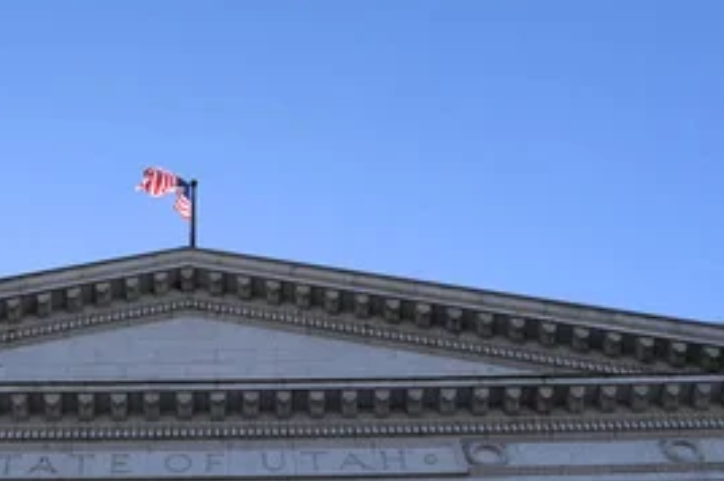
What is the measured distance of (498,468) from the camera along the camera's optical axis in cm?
2412

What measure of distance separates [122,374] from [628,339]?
10.5m

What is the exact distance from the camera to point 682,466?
24.4 m

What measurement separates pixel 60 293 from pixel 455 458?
9.21 meters

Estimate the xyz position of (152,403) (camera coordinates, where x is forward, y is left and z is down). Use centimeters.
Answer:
(2410, 413, 324)

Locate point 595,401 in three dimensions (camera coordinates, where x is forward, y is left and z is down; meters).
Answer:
(25.06, -4.57, 3.19)

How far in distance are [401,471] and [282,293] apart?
5.37 meters

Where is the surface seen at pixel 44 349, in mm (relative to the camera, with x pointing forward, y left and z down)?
(26135, 6852, 2366)

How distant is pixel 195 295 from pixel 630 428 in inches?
380

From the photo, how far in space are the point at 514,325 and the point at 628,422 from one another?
10.1 ft

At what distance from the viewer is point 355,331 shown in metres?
27.1

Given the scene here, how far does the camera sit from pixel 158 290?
27.4 meters

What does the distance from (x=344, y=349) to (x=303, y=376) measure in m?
1.45

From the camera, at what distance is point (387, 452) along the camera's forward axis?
2422 cm

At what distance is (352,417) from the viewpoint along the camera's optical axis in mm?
24576

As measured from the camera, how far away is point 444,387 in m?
24.5

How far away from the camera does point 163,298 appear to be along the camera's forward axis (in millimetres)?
27416

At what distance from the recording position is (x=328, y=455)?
946 inches
